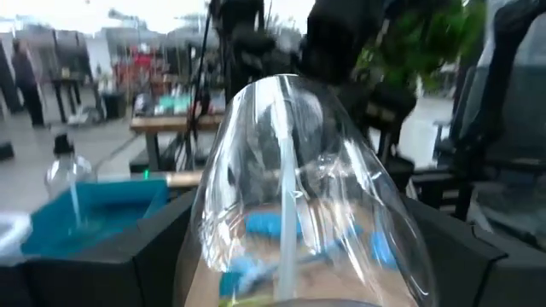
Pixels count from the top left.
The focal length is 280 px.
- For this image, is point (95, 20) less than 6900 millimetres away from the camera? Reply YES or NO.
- YES.
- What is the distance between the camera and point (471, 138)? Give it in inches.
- 27 inches.
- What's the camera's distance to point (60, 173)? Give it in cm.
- 47 centimetres.
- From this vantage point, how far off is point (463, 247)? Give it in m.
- 0.06 metres.
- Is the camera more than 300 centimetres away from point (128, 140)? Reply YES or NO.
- YES.
